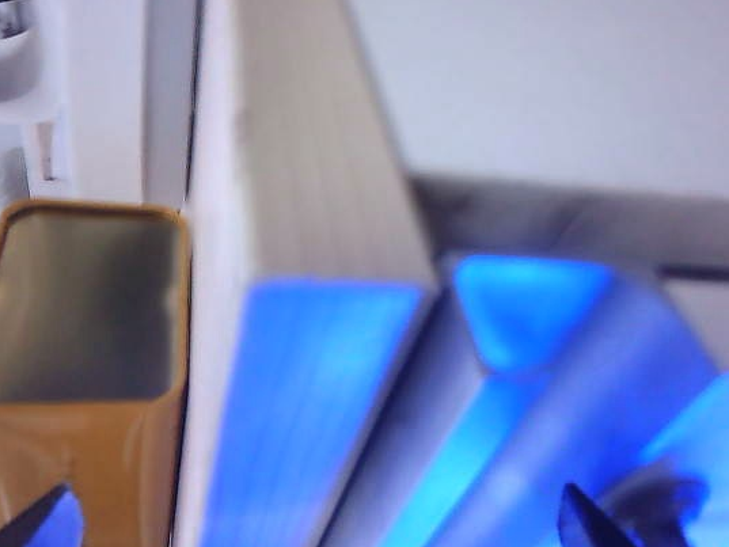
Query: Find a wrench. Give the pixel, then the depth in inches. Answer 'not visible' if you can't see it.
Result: not visible
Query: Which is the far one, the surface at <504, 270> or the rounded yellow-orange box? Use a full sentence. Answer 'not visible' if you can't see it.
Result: Between the rounded yellow-orange box and the surface at <504, 270>, the one that lies farther from the camera is the rounded yellow-orange box.
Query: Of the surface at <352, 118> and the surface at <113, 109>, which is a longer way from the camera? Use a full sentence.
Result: Between the surface at <352, 118> and the surface at <113, 109>, the one lying at greater depth is the surface at <113, 109>.
